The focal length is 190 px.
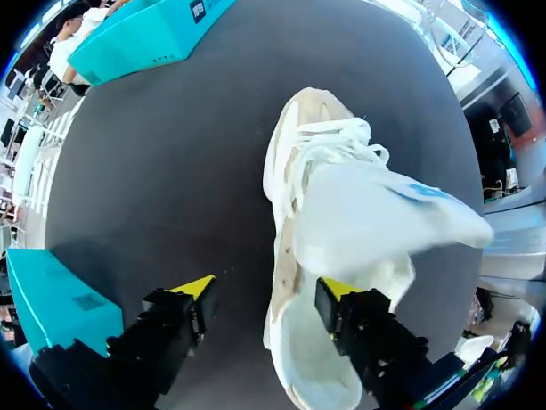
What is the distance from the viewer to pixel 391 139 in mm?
216

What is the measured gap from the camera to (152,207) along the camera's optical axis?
195 mm

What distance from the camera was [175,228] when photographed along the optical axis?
19.2 centimetres

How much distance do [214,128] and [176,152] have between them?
55mm

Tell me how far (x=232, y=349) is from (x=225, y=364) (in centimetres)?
3.1

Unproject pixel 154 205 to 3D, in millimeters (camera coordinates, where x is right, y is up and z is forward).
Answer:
(-143, 0, 195)

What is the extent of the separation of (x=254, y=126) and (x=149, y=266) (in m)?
0.213

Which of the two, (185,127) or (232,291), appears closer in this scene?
(232,291)

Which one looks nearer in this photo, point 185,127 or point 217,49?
point 185,127

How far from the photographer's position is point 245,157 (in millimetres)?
206

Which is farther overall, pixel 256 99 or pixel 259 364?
pixel 256 99

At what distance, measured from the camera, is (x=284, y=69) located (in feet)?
0.756

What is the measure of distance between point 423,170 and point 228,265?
295mm

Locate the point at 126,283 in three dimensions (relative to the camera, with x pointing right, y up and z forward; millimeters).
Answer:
(-193, -104, 178)

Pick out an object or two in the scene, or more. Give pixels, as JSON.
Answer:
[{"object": "shoe", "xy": [341, 211]}]

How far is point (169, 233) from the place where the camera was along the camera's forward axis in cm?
19.1

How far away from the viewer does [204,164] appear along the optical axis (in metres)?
0.204

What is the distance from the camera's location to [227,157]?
206mm
